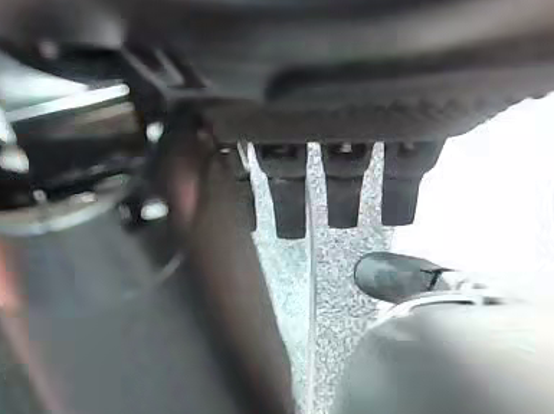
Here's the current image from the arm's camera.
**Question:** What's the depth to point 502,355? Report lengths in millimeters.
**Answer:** 91 mm.

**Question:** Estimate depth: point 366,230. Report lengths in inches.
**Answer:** 24.2 in.

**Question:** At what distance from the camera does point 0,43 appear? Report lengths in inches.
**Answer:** 2.0 in.

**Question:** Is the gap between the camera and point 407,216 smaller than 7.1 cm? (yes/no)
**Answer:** No.

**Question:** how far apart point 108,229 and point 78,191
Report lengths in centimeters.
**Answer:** 1.2 cm.

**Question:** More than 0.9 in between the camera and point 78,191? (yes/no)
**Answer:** Yes.

